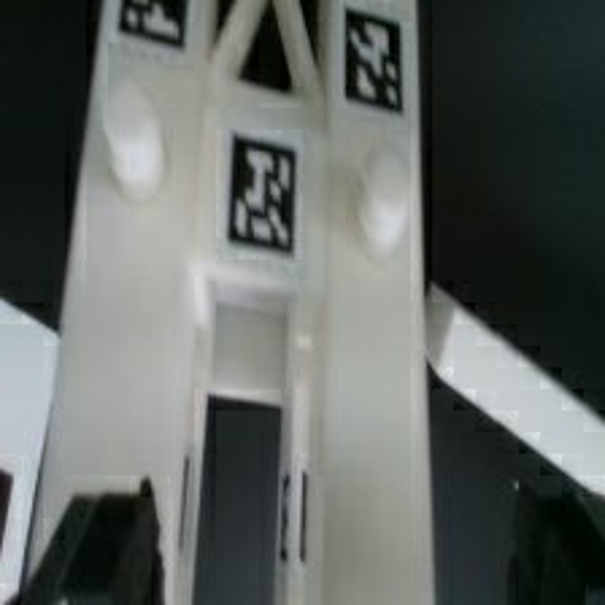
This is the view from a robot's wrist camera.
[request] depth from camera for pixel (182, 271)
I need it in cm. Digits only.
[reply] 12.1
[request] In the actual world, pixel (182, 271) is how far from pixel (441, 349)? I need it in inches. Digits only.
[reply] 5.4
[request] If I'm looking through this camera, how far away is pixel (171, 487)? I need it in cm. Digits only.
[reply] 11.4
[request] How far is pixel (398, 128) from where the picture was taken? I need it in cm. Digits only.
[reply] 13.8
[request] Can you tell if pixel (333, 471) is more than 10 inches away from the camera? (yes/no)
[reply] no
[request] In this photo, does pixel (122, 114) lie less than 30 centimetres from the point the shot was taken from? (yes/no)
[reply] yes
